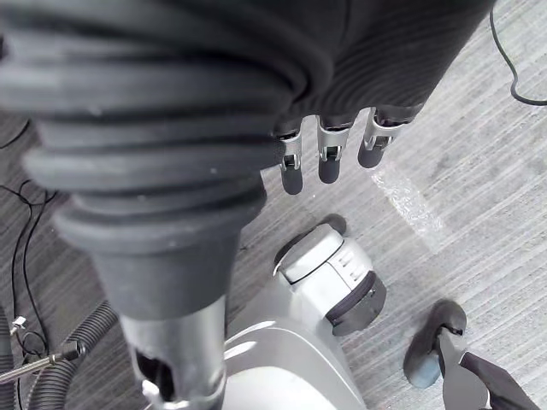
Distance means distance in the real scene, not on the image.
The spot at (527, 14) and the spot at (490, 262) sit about 52 centimeters from each other.
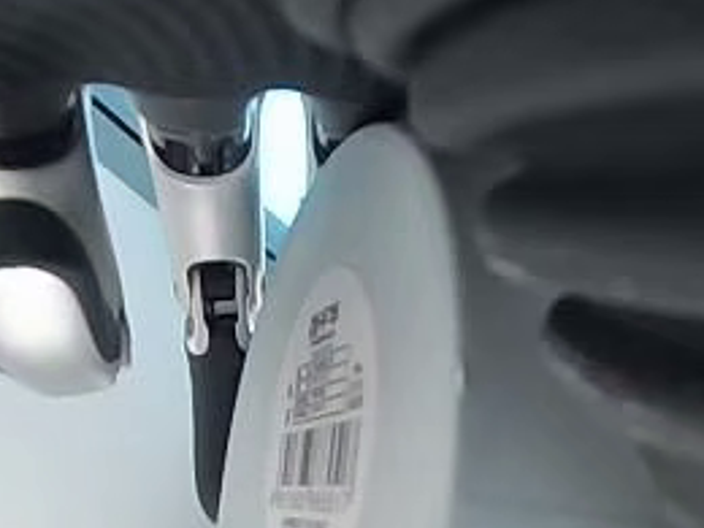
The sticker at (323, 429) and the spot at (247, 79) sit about 4 centimeters from each other.
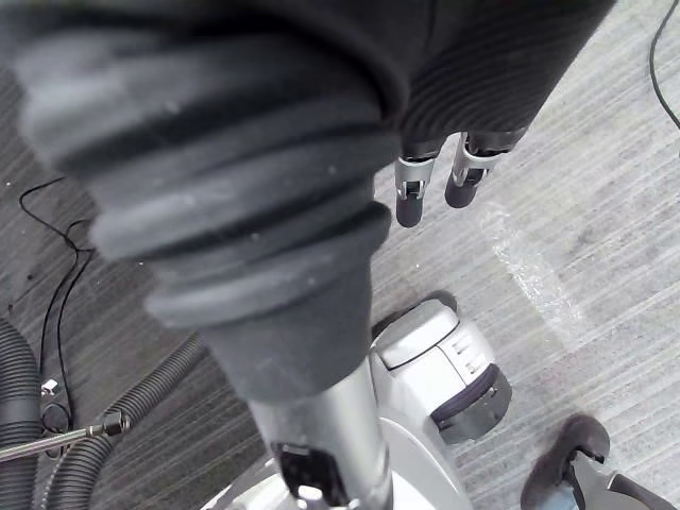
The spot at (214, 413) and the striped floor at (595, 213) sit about 81 centimeters from each other.
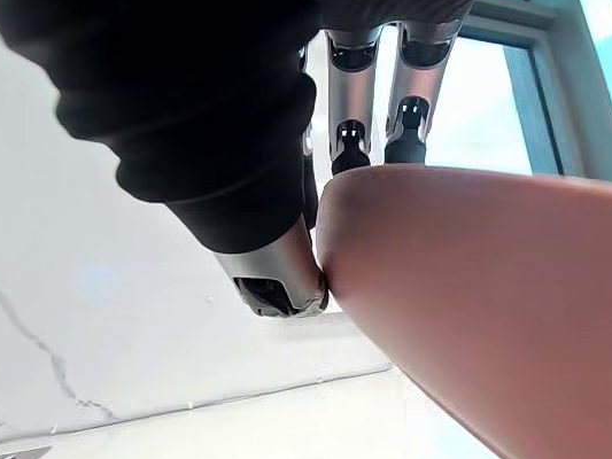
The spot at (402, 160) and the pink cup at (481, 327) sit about 9 centimeters from each other.
